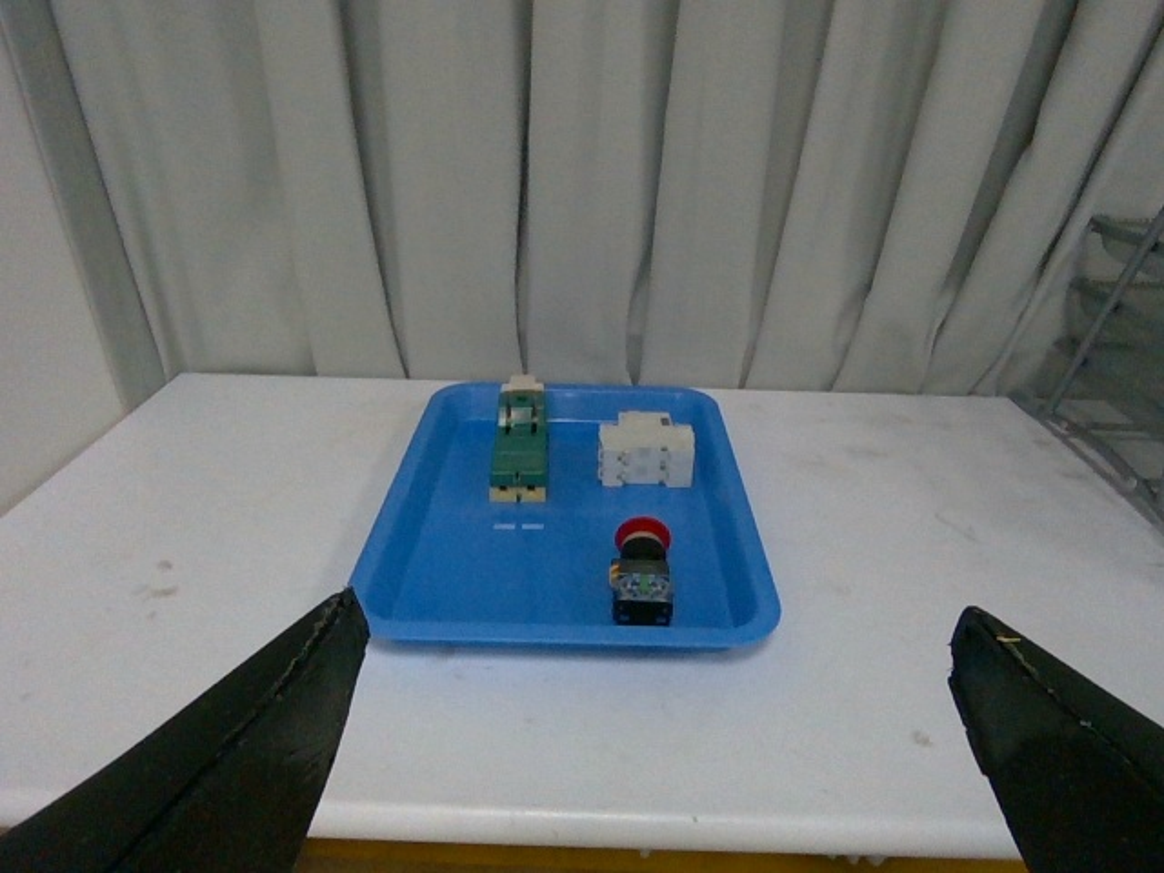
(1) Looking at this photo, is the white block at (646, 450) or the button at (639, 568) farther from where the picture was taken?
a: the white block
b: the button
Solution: a
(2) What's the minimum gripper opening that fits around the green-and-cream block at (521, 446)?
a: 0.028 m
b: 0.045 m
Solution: b
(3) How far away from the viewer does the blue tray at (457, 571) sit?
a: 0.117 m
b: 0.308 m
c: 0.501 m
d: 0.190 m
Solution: c
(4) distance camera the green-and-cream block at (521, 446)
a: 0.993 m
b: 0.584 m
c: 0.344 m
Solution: b
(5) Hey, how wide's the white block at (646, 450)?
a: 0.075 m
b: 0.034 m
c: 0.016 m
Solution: a
